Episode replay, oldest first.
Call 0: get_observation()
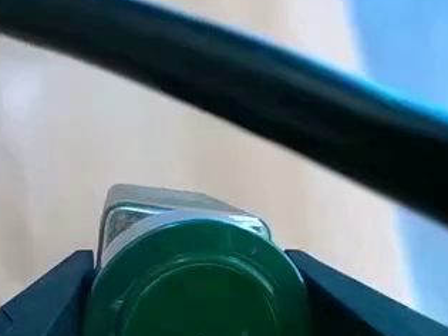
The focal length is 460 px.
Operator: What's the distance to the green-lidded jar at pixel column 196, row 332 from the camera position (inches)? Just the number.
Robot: 3.2
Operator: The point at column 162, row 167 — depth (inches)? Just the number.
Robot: 15.7
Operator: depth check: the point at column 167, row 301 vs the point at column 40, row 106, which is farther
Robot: point at column 40, row 106
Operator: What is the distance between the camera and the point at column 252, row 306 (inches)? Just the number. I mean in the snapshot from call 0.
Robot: 3.3
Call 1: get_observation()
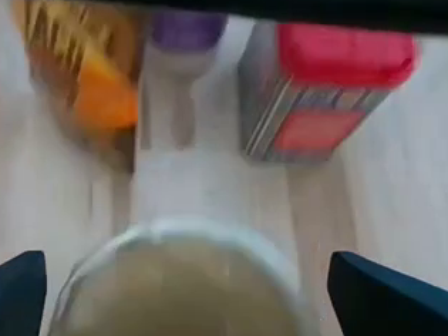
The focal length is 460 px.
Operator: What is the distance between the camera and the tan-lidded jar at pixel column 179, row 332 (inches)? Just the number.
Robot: 3.9
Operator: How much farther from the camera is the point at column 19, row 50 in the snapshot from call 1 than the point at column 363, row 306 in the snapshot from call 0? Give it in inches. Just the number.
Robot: 6.4
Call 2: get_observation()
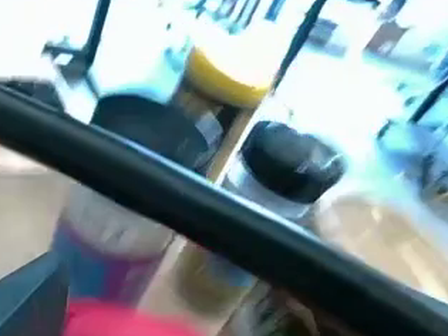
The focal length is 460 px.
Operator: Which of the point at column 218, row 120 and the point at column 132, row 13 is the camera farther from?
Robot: point at column 132, row 13
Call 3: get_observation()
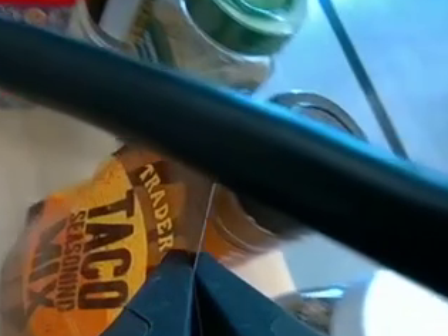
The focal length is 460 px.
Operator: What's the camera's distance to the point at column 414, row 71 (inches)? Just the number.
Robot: 88.6
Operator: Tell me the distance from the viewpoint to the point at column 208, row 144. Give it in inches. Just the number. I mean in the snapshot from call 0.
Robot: 16.4
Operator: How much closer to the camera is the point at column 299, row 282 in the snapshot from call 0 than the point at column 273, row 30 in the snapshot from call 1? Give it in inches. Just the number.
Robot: 3.4
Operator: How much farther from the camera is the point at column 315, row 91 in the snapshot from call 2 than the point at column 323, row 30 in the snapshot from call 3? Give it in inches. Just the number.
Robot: 53.8
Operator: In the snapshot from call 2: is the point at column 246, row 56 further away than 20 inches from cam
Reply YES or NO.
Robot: NO
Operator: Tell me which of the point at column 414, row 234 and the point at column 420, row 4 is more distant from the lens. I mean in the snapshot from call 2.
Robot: point at column 420, row 4
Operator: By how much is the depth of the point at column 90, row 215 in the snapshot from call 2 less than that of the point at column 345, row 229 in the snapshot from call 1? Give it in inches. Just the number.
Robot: 3.1
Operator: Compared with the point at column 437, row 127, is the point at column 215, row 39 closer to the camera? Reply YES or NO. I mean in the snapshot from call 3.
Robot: YES
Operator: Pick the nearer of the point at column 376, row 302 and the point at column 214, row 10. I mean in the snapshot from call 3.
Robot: point at column 376, row 302
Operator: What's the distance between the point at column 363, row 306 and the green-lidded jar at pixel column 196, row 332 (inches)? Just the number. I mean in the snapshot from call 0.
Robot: 1.1
